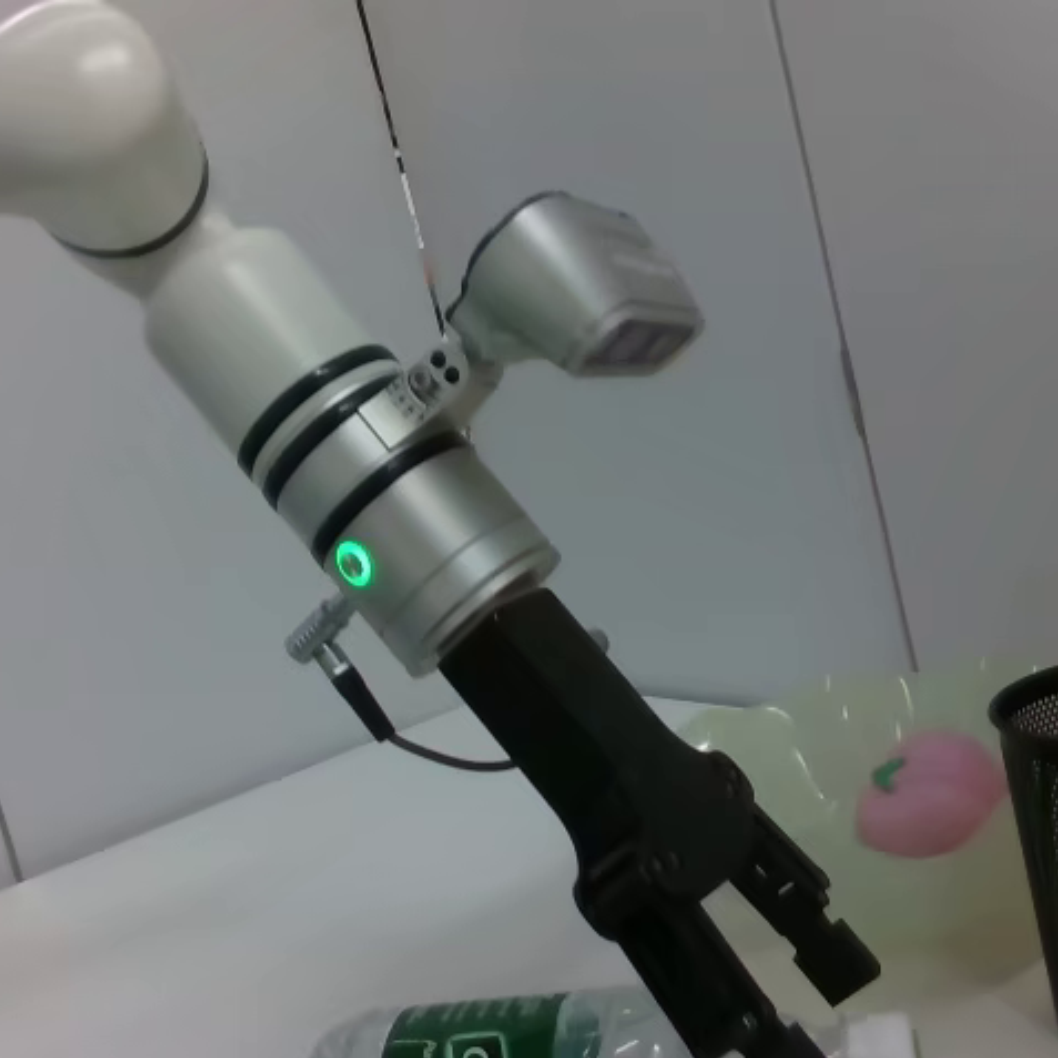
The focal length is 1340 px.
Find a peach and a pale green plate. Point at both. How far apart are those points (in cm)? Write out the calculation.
Peach: pixel (930, 792), depth ≈ 53.5 cm
Pale green plate: pixel (817, 744), depth ≈ 64.5 cm
Gap in the image plane ≈ 1.9 cm
Depth gap = 64.5 - 53.5 = 11.0 cm
Total distance = √(gap in the image plane² + depth gap²) = √(1.9² + 11.0²) = 11.2 cm
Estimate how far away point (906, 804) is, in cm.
53.9
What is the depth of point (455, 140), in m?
0.94
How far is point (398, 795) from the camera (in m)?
0.87
